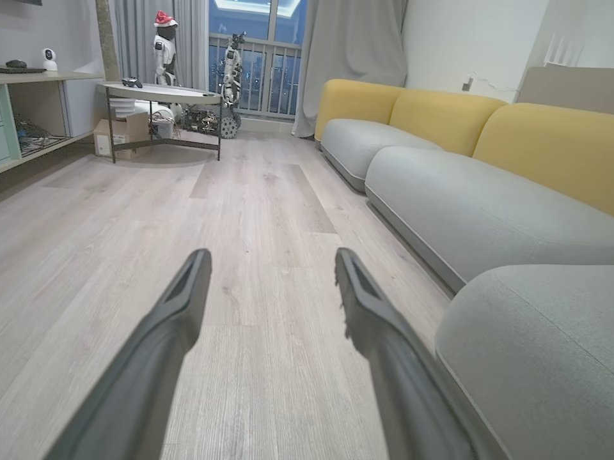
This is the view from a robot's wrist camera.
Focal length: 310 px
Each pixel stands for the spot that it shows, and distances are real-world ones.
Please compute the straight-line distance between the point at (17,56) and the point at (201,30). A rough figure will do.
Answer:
about 1.9 m
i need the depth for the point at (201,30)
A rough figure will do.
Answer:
about 3.0 m
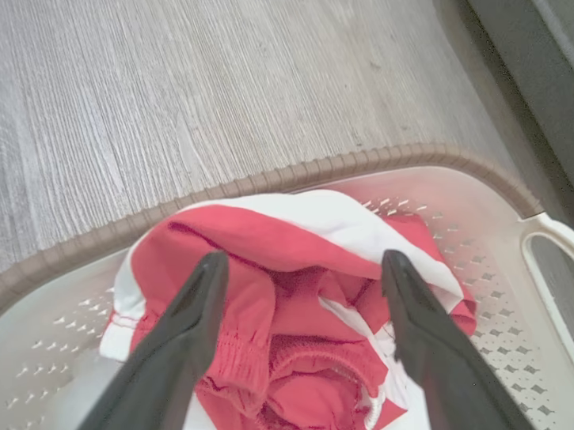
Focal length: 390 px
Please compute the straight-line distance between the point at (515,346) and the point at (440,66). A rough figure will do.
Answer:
about 0.3 m
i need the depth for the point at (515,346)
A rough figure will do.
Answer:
about 0.2 m
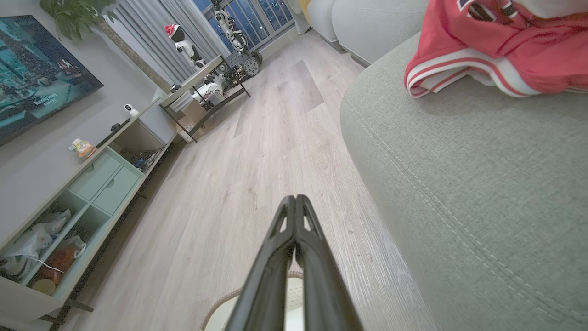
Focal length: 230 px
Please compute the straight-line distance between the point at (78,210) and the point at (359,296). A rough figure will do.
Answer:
about 1.7 m
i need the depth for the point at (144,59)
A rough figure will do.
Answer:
about 2.8 m
